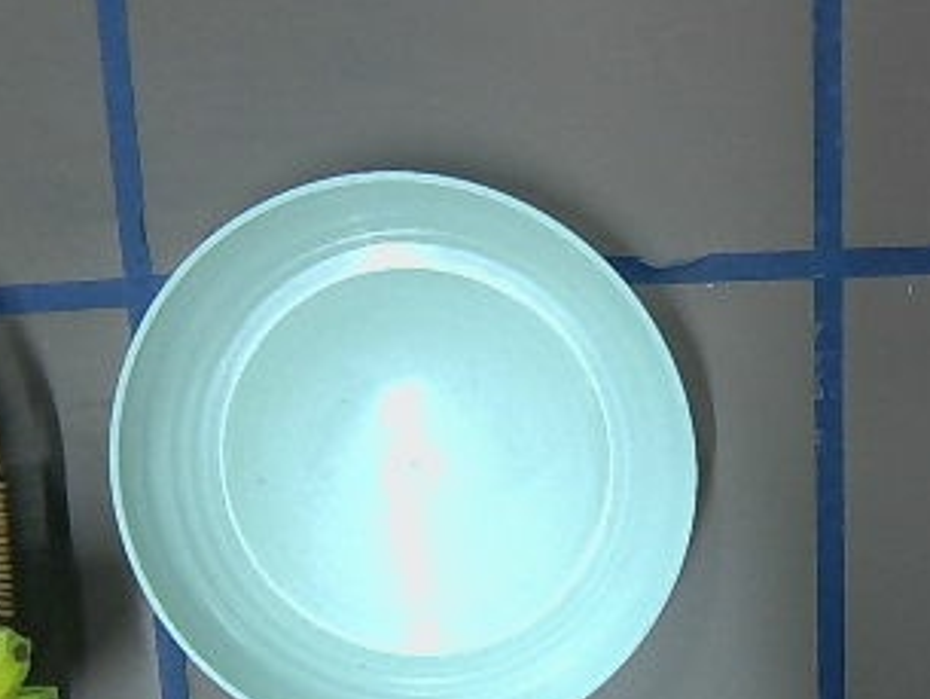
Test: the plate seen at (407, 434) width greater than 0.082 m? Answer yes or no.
yes

